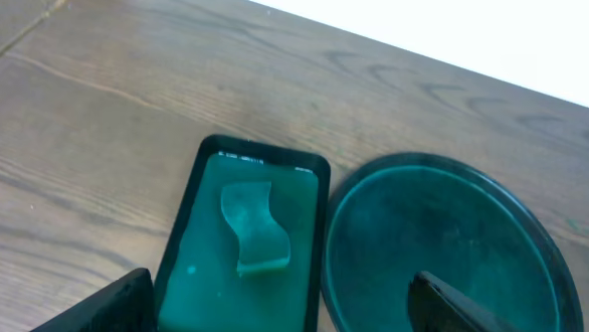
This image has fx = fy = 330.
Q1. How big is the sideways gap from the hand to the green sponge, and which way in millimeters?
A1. left 21

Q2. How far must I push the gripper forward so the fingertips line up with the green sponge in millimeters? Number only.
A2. 259

